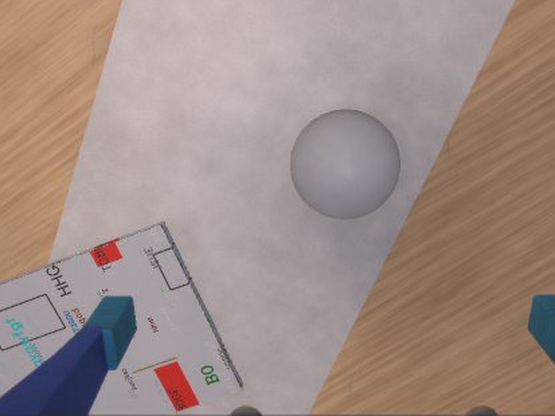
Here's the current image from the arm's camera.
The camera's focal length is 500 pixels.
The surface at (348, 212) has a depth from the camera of 11.2 in.
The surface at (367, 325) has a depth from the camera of 14.7 in.
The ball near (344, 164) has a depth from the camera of 10.6 in.
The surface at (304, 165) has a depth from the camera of 11.1 in.
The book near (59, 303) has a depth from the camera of 14.3 in.
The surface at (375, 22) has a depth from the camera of 12.1 in.
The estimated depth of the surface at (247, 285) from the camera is 14.4 in.
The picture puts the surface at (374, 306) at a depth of 14.5 in.
